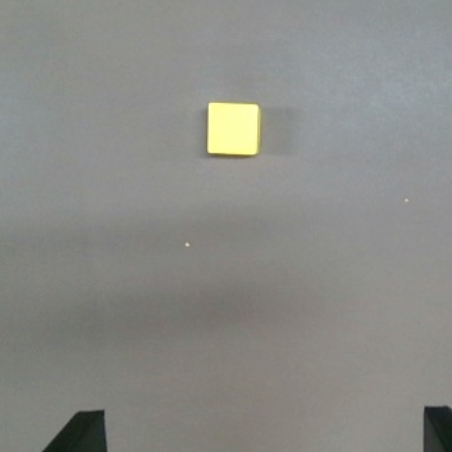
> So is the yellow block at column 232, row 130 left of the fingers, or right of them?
Left
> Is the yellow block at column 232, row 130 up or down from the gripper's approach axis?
Up
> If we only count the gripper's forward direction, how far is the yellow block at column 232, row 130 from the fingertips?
0.378 m
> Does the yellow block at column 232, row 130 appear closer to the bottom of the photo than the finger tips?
No
